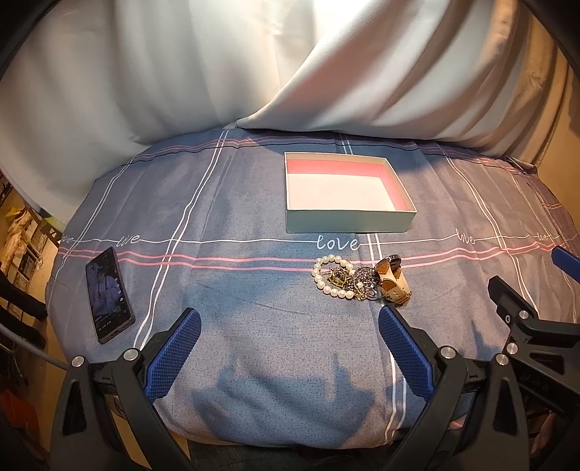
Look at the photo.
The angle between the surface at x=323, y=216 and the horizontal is 89 deg.
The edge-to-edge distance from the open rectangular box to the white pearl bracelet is 38 mm.
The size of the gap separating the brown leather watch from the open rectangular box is 67 mm.
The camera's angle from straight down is 41 deg.
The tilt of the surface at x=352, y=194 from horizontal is 4 deg.
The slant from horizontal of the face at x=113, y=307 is 2 deg.
